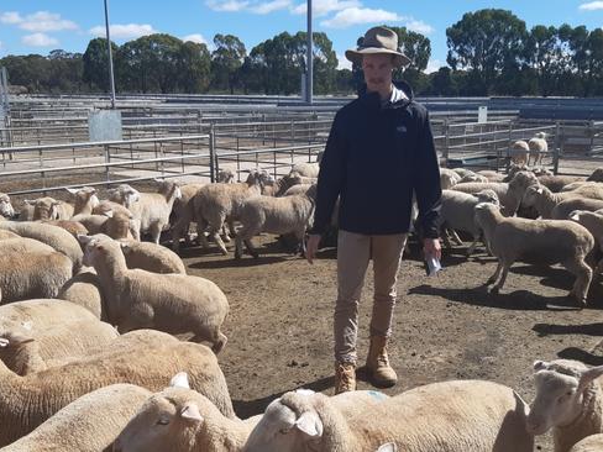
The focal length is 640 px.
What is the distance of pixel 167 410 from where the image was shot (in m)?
2.94

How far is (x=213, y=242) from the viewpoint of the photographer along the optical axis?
10.9 meters

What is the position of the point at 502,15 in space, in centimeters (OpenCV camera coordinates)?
(2127, -2232, 6807)

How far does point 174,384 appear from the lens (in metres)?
3.21

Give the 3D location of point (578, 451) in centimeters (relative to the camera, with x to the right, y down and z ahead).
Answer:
(132, 107, 306)

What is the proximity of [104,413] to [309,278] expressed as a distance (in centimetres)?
540

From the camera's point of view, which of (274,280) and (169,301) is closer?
(169,301)

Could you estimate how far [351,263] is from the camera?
465 cm

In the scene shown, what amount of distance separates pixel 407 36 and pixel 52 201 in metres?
64.9

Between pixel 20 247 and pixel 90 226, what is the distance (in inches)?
67.7

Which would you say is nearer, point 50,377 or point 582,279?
point 50,377

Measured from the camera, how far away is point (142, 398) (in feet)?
11.2

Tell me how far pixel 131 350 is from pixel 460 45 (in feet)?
230

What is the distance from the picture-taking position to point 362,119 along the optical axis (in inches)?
174

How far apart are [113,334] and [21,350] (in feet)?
2.87

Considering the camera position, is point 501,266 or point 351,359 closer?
point 351,359

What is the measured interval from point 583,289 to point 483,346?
217cm

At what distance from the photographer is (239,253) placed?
969 centimetres

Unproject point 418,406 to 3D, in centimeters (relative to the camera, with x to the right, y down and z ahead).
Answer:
(60, 93, 329)

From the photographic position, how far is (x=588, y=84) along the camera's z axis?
5699cm

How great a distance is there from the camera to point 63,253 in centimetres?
678

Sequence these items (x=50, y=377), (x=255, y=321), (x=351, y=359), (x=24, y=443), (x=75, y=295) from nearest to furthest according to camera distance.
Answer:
(x=24, y=443) → (x=50, y=377) → (x=351, y=359) → (x=75, y=295) → (x=255, y=321)

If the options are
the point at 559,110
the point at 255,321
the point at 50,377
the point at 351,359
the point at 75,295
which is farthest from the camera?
the point at 559,110
